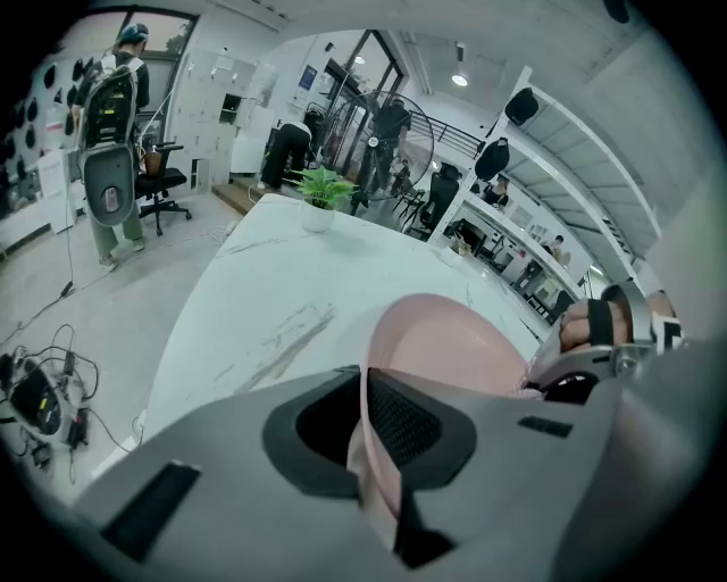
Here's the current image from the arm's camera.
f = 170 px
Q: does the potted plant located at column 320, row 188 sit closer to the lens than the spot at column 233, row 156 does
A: yes
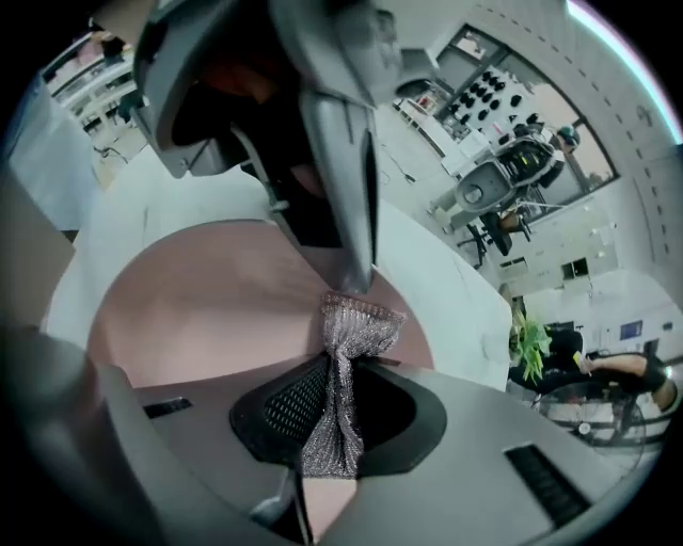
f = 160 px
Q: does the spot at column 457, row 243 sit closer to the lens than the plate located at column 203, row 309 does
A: no
